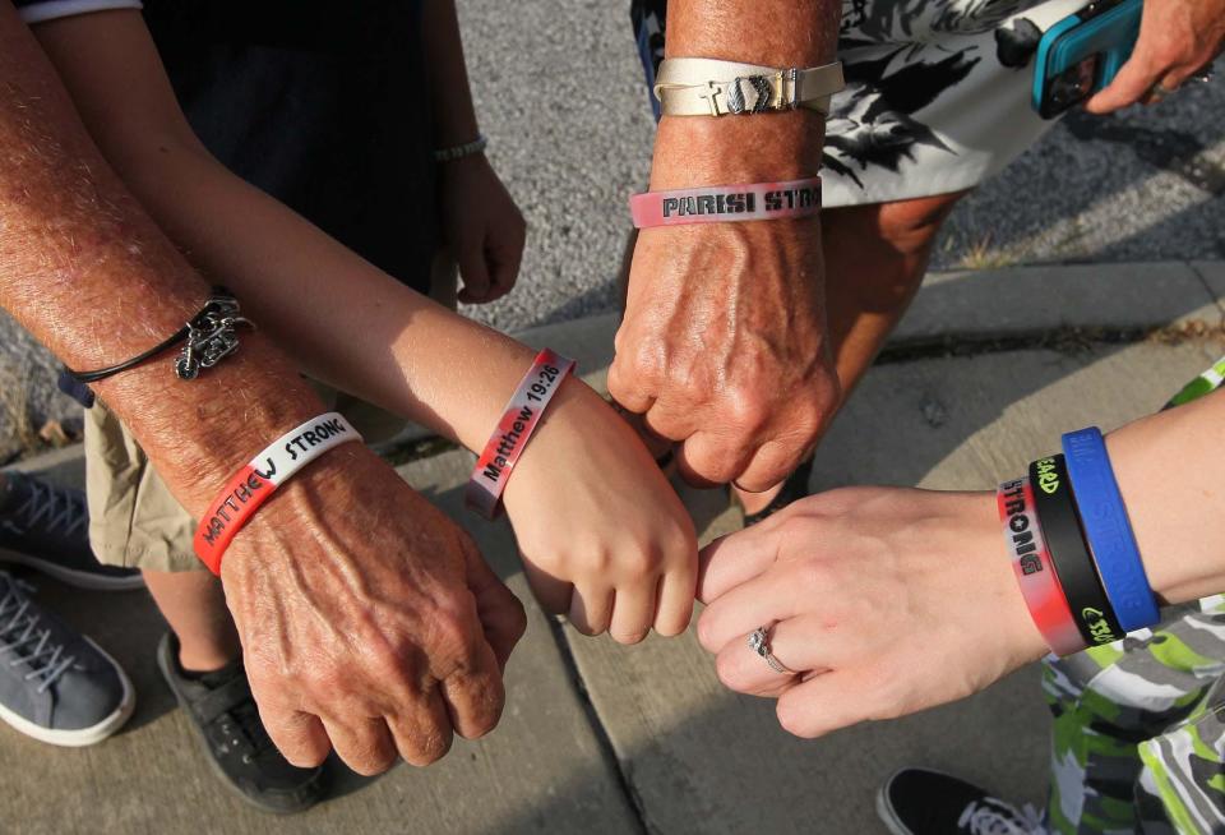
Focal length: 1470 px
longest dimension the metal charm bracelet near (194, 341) 63 mm.
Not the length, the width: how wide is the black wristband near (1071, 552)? 13 mm.
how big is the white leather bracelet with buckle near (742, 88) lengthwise 72 mm.
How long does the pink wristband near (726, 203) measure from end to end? 73 mm.
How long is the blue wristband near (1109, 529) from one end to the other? 70 mm.
